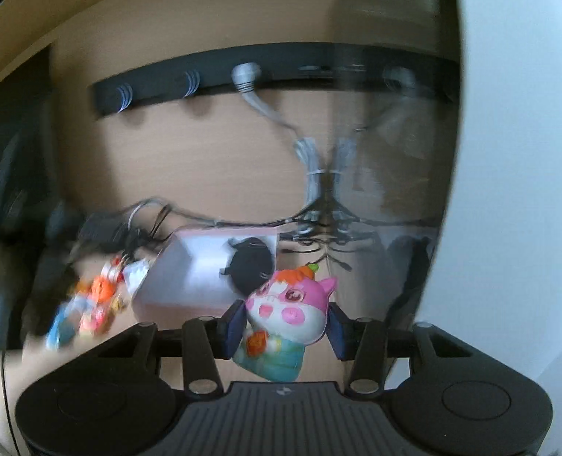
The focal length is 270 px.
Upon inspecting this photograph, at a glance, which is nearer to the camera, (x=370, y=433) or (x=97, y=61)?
(x=370, y=433)

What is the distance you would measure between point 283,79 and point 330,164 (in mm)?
165

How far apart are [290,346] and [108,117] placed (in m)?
0.575

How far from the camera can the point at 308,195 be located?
49.7 centimetres

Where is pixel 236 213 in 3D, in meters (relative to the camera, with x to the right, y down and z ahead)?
(-0.089, -0.030, 0.545)

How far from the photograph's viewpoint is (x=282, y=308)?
0.383 ft

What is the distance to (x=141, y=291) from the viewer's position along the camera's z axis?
0.331 meters

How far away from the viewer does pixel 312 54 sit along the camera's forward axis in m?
0.383

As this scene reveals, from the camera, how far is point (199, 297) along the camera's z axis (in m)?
0.405

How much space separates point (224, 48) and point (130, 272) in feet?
1.401

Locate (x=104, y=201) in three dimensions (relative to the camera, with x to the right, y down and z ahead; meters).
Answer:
(-0.411, -0.067, 0.545)

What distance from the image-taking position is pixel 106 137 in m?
0.477

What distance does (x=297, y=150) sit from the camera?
457mm

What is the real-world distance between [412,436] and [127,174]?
61.4 cm

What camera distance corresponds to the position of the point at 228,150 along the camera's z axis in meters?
0.488

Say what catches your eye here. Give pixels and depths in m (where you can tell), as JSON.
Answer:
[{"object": "pink cow toy", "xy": [287, 313], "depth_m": 0.115}, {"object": "worktop", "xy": [122, 322]}]

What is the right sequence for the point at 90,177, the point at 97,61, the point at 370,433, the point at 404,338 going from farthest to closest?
the point at 90,177, the point at 97,61, the point at 404,338, the point at 370,433

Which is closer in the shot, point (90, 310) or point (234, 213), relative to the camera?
point (90, 310)
